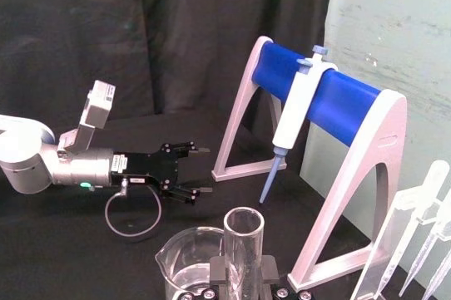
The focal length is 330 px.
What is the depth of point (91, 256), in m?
0.486
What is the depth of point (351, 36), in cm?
84.9
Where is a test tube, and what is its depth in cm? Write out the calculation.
Position in the image: (243, 221)
Opposite edges: (225, 270), (260, 270)
Size in pixels = 260 - 225 = 35 px
Physical size ≈ 1.5 cm
Depth = focal length × physical size / size in pixels = 330 × 1.5 / 35 = 14.1 cm
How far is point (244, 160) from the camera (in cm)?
73.6
